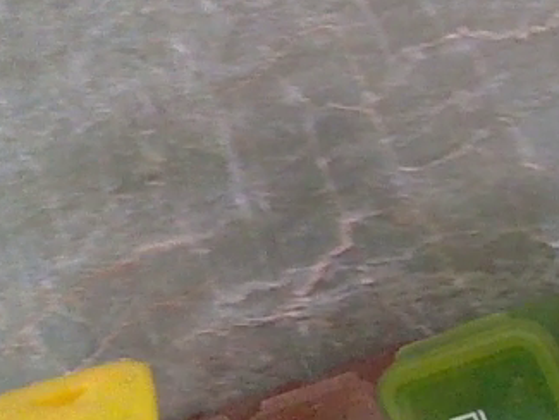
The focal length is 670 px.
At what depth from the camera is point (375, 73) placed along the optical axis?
4.75 inches

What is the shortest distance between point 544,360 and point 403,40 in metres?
0.059

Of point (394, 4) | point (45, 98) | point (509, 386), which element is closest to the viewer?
point (509, 386)

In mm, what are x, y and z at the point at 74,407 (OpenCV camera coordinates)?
(-23, 22, 84)

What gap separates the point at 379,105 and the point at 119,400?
0.065 meters

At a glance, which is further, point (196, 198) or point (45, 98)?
point (45, 98)

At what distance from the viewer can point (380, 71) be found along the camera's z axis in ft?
0.393

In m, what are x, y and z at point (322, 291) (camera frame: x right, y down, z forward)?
(0.009, 0.016, 0.135)

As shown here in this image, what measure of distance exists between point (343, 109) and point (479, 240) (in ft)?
0.115

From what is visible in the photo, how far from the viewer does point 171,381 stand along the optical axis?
164mm

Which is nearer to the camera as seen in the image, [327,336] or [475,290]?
[475,290]

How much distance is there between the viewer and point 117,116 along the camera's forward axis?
16.0cm

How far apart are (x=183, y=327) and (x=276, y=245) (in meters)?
0.034

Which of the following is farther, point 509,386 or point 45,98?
point 45,98

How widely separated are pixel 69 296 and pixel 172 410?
0.040 m

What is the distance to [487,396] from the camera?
0.096 metres

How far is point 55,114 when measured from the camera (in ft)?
0.567

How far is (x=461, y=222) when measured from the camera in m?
0.116

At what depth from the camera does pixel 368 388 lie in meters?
0.112

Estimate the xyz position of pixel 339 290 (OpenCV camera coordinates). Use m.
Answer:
(0.012, 0.015, 0.133)

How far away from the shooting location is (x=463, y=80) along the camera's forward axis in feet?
0.364

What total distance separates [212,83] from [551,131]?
71 millimetres

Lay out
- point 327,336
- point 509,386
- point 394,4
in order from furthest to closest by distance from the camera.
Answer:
point 327,336 > point 394,4 > point 509,386
